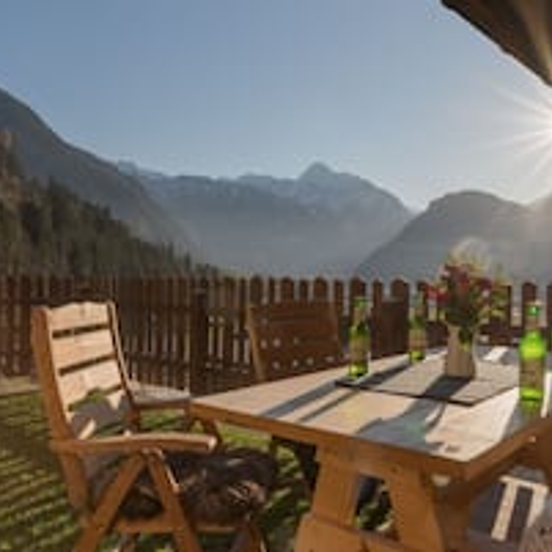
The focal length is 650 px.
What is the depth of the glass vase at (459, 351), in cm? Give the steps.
Edges: (460, 325), (456, 377)
Physical span ≈ 20.3 cm
Apparent span = √((460 − 456)² + (377 − 325)²) = 52 px
Distance = focal length × physical span / apparent span = 650 × 20.3 / 52 = 253.8 cm
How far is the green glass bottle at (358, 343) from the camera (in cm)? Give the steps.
Edges: (359, 296), (358, 378)
Physical span ≈ 32.9 cm
Apparent span = √((359 − 358)² + (378 − 296)²) = 82 px
Distance = focal length × physical span / apparent span = 650 × 32.9 / 82 = 260.8 cm
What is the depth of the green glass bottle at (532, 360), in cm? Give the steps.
Edges: (533, 301), (532, 403)
Physical span ≈ 33.2 cm
Apparent span = √((533 − 532)² + (403 − 301)²) = 102 px
Distance = focal length × physical span / apparent span = 650 × 33.2 / 102 = 211.6 cm
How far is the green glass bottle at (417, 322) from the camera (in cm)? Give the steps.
Edges: (418, 290), (417, 361)
Physical span ≈ 33.1 cm
Apparent span = √((418 − 417)² + (361 − 290)²) = 71 px
Distance = focal length × physical span / apparent span = 650 × 33.1 / 71 = 303.0 cm
